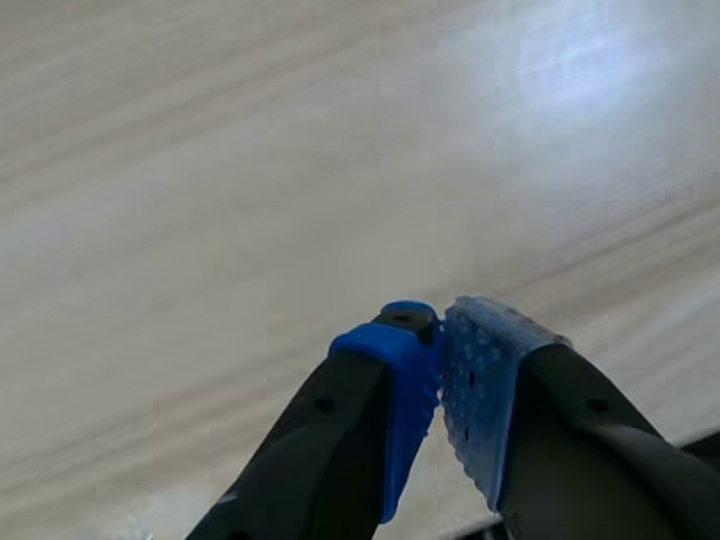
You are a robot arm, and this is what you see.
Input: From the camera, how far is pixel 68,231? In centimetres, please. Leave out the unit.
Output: 19.5
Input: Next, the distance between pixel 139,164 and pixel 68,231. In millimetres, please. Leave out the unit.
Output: 27
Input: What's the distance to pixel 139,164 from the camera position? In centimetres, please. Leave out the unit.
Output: 19.7
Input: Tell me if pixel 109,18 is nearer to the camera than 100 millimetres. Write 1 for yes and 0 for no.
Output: 0
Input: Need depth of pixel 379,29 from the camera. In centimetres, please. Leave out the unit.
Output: 19.7
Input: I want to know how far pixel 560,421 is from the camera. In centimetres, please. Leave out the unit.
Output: 8.6
